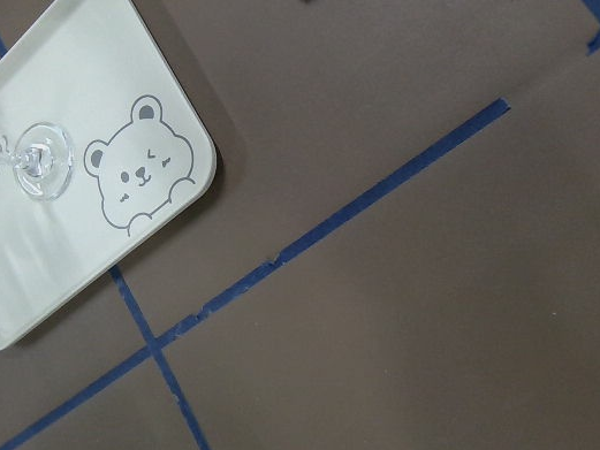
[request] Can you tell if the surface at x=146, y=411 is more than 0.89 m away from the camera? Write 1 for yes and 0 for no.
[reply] 0
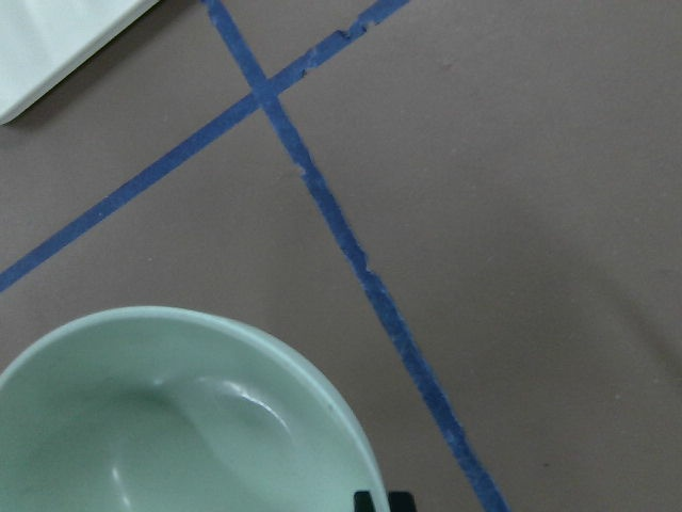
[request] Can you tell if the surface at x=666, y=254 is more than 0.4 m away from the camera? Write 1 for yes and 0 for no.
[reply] 0
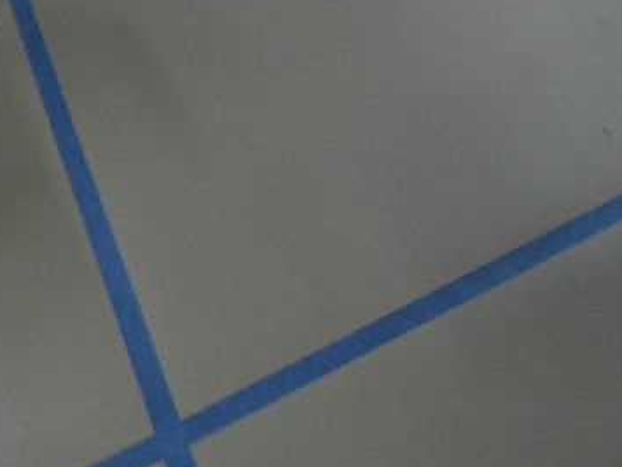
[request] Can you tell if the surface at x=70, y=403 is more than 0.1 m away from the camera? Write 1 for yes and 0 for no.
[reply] 1
